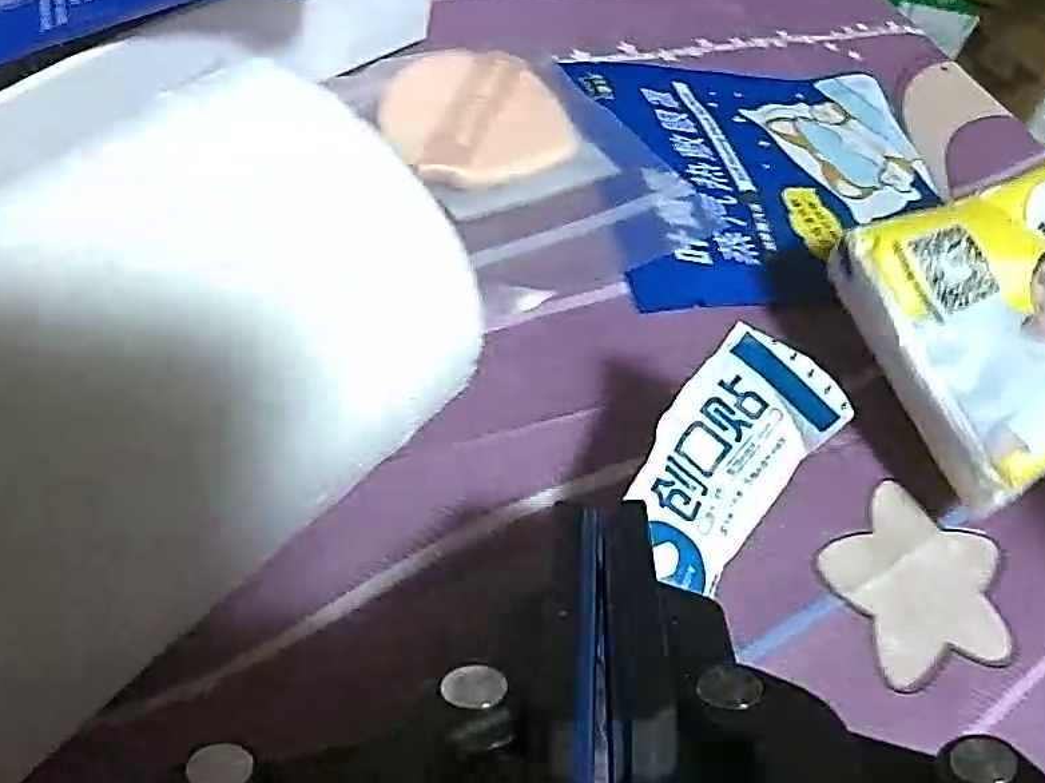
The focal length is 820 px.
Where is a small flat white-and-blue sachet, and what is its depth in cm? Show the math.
Position in the image: (735, 453)
Endpoints: (664, 414), (775, 500)
Size in the image = sqrt((775 - 664)**2 + (500 - 414)**2) = 140 px
Actual size ~ 2.5 cm
Distance from the camera = focal length * actual size / size in the image = 820 * 2.5 / 140 = 14.6 cm
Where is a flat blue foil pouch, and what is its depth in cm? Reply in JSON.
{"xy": [749, 179], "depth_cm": 22.1}
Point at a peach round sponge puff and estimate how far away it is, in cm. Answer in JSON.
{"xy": [461, 112], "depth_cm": 20.8}
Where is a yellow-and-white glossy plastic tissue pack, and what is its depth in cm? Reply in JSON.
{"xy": [1009, 326], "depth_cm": 17.3}
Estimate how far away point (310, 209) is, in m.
0.11
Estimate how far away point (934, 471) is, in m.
0.18
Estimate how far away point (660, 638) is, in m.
0.09
